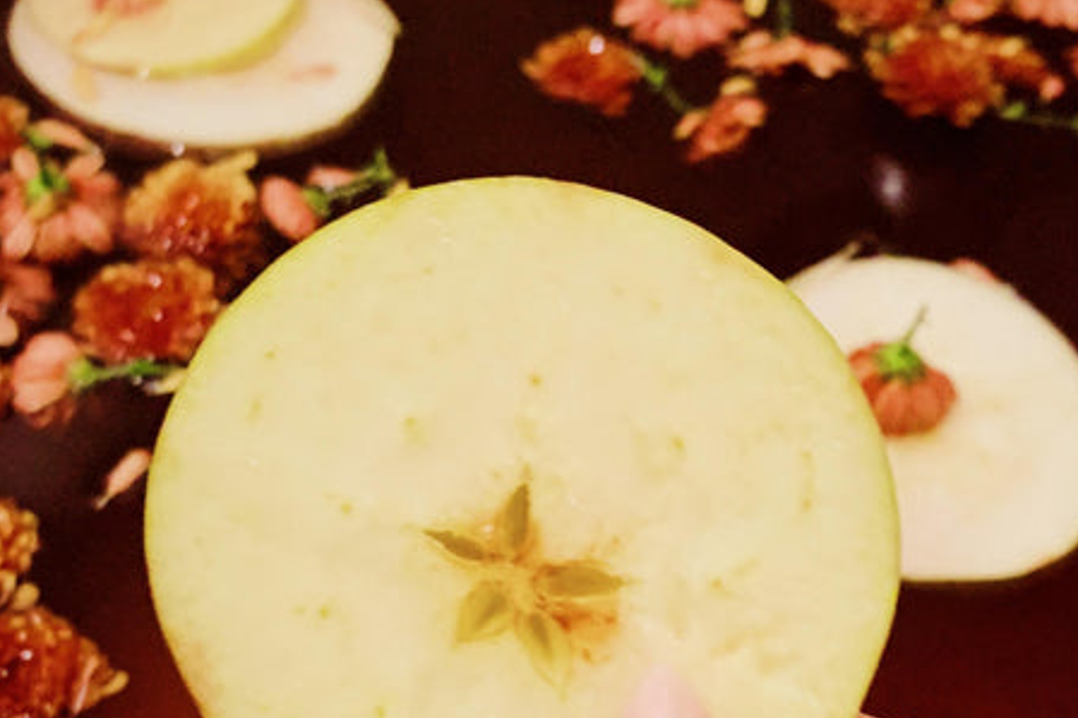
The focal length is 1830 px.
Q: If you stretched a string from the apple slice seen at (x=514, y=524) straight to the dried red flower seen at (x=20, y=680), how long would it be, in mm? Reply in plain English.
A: The segment joining the apple slice seen at (x=514, y=524) and the dried red flower seen at (x=20, y=680) has a length of 129mm.
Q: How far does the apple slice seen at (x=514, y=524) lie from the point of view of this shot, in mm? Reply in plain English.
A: The distance from the camera to the apple slice seen at (x=514, y=524) is 187mm.
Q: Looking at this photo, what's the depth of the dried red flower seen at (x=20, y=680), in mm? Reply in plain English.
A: The range from the camera to the dried red flower seen at (x=20, y=680) is 286mm.
